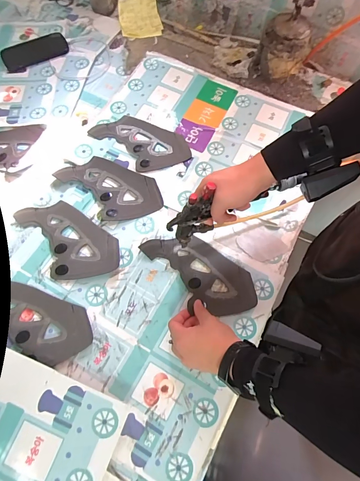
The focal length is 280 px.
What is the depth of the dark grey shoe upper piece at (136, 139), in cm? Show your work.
Endpoints: (93, 126), (186, 162)
Real size: about 22.4 cm
Size in the image = sqrt((186 - 93)^2 + (162 - 126)^2) = 100 px
Depth = focal length * real size / size in the image = 280 * 22.4 / 100 = 62.7 cm
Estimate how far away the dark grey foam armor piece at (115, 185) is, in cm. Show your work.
Endpoints: (58, 171), (157, 211)
Real size: about 22.3 cm
Size in the image = sqrt((157 - 58)^2 + (211 - 171)^2) = 107 px
Depth = focal length * real size / size in the image = 280 * 22.3 / 107 = 58.4 cm
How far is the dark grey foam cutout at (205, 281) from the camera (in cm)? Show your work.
Endpoints: (139, 247), (256, 304)
Real size: about 24.7 cm
Size in the image = sqrt((256 - 139)^2 + (304 - 247)^2) = 130 px
Depth = focal length * real size / size in the image = 280 * 24.7 / 130 = 53.2 cm
